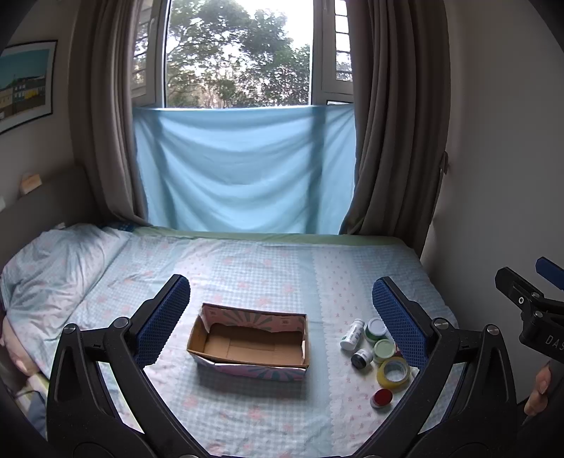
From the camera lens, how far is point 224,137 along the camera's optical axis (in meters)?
1.079

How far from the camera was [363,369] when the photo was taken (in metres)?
0.476

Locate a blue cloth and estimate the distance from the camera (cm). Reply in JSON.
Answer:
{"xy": [243, 168], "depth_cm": 115.4}

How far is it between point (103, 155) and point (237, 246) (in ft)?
2.929

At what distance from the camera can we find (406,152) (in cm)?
86.0

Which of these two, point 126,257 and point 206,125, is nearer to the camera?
point 126,257

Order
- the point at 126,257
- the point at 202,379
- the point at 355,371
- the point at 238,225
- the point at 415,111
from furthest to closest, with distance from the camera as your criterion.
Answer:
the point at 238,225, the point at 126,257, the point at 415,111, the point at 355,371, the point at 202,379

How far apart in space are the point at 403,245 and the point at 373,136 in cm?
57.1

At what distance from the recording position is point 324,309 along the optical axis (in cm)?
68.5

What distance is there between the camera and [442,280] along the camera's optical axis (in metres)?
0.839

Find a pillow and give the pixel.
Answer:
(53, 268)

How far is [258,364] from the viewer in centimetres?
42.7

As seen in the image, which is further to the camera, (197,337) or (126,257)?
(126,257)

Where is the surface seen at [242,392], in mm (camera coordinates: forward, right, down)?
(422, -104, 468)

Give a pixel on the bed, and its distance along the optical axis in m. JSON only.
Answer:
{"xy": [267, 268], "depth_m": 0.866}

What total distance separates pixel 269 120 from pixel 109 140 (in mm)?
868

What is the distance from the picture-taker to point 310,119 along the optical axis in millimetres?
1029

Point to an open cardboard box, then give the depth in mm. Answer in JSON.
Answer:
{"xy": [250, 347], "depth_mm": 554}

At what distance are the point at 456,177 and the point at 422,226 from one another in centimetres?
33.3

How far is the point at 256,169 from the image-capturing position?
115.4 centimetres

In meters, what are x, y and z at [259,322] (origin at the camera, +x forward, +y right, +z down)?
(0.593, -0.069, 0.322)
